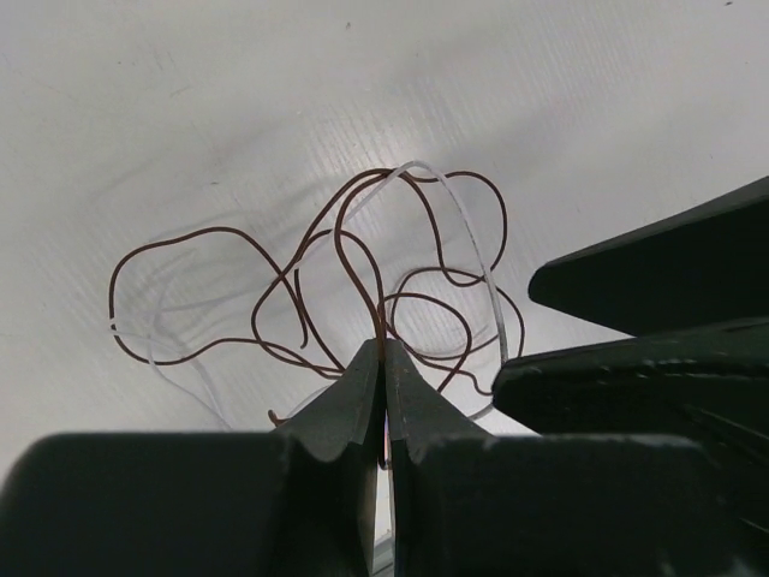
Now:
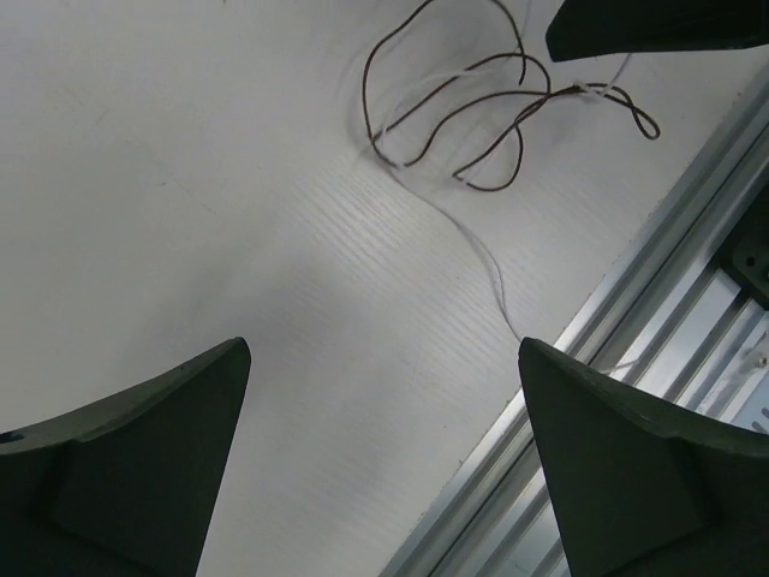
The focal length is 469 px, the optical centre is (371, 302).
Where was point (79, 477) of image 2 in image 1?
on the gripper
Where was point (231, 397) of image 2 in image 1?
on the gripper
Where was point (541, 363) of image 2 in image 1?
on the gripper
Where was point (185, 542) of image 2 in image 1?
on the gripper
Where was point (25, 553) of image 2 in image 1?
on the gripper
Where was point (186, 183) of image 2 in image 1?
[242, 194]
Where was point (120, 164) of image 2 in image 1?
[183, 149]
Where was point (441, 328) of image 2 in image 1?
hidden
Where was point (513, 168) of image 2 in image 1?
hidden
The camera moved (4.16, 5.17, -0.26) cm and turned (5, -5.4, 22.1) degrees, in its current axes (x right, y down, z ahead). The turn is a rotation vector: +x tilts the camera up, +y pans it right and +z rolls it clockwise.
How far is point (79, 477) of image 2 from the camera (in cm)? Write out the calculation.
Match in image 1: it moves with the camera, so can't triangulate
Depth ~ 7.0 cm
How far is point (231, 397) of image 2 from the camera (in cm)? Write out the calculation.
Match in image 1: it moves with the camera, so can't triangulate
Depth ~ 13.4 cm
